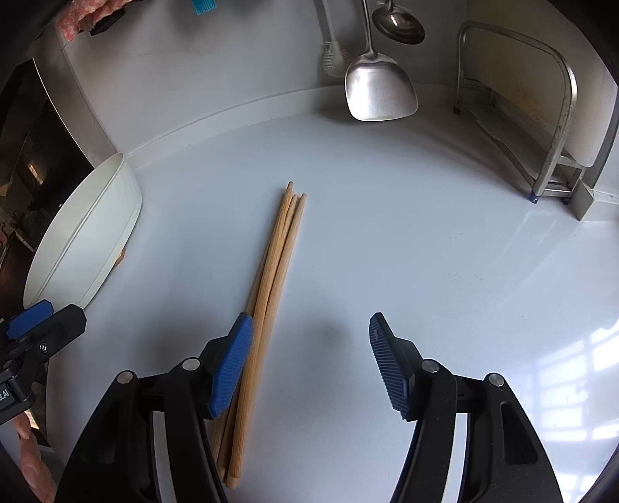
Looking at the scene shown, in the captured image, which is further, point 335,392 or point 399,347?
point 335,392

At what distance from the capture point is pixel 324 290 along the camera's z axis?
0.527 ft

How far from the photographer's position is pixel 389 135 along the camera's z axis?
250 millimetres

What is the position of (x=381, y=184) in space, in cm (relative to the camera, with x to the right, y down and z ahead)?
(6.6, -7.3, 20.5)

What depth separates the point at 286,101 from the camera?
31.3 cm

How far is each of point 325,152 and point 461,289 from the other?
201mm

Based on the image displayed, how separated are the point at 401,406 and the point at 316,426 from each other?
0.233 feet

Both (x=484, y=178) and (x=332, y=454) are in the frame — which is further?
(x=484, y=178)

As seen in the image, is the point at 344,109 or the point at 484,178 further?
the point at 344,109

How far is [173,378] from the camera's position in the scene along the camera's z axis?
0.214ft

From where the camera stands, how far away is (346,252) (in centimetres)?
17.4

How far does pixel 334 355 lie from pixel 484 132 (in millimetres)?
311

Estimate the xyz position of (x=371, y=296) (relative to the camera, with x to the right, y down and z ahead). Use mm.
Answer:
(40, 22, 152)

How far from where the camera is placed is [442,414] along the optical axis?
5.1 centimetres

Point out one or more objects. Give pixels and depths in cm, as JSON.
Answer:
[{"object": "white countertop", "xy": [387, 231], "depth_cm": 17.6}]

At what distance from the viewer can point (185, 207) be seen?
25.0cm

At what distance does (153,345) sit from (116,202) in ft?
0.579

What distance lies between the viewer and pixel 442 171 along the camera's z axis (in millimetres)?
202
